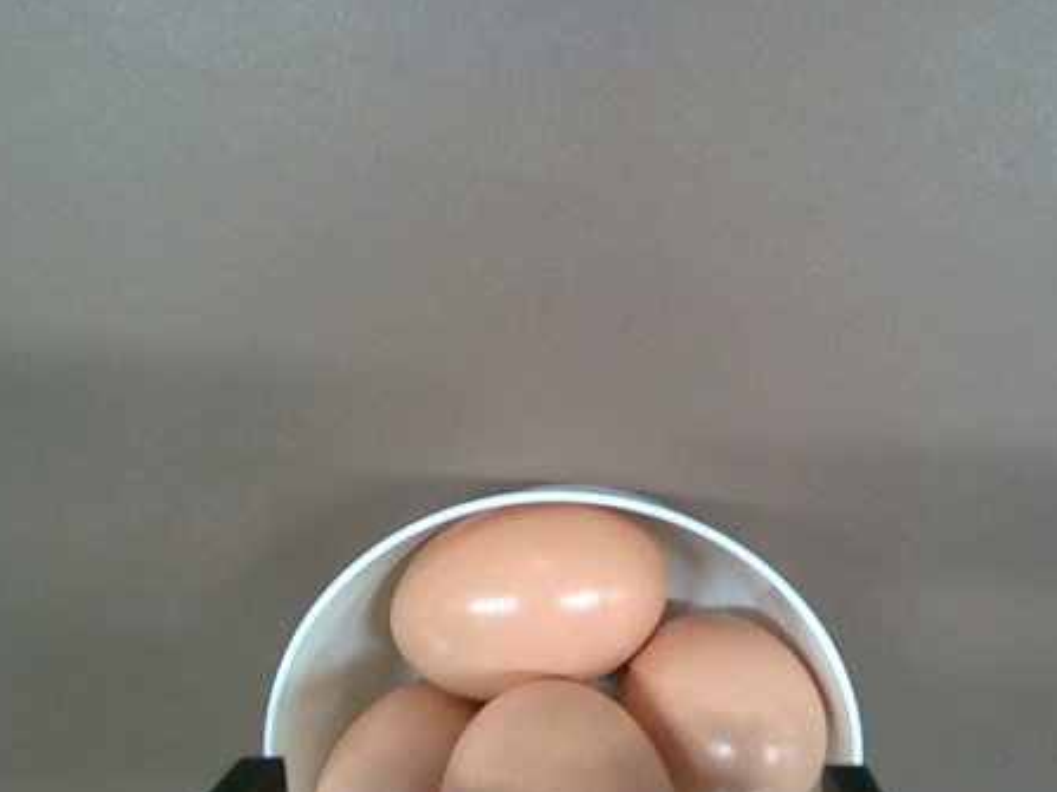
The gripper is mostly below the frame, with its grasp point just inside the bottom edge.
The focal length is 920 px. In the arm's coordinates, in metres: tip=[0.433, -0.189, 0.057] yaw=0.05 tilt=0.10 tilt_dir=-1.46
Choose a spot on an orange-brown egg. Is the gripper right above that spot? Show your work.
Orange-brown egg: pixel (519, 594)
Going straight down, the gripper lands at: (562, 783)
Offset right in the image ≈ -0.010 m
Offset up in the image ≈ 0.026 m
Image right, in the arm's axes = (cos(yaw), sin(yaw)) = (cos(0.05), sin(0.05)) = (0.999, 0.050)
Image up, in the arm's axes = (-sin(yaw), cos(yaw)) = (-0.050, 0.999)
Move = offset right × image right + offset up × image up = -0.010 × (0.999, 0.050) + 0.026 × (-0.050, 0.999) = (-0.011, 0.025) m
Goal = tip + move = (0.433, -0.189) + (-0.011, 0.025) = (0.422, -0.164) m
Length of the move = √((-0.011)² + 0.025²) = 0.027 m
Lined up (within 0.02 m)? 0.027 ≥ 0.02, so no
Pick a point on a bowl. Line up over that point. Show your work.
Bowl: pixel (341, 660)
Going straight down, the gripper lands at: (562, 783)
Offset right in the image ≈ -0.050 m
Offset up in the image ≈ 0.006 m
Image right, in the arm's axes = (cos(yaw), sin(yaw)) = (cos(0.05), sin(0.05)) = (0.999, 0.050)
Image up, in the arm's axes = (-sin(yaw), cos(yaw)) = (-0.050, 0.999)
Move = offset right × image right + offset up × image up = -0.050 × (0.999, 0.050) + 0.006 × (-0.050, 0.999) = (-0.050, 0.003) m
Goal = tip + move = (0.433, -0.189) + (-0.050, 0.003) = (0.383, -0.186) m
Length of the move = √((-0.050)² + 0.003²) = 0.050 m
Already lined up (within 0.02 m)? 0.050 ≥ 0.02, so no
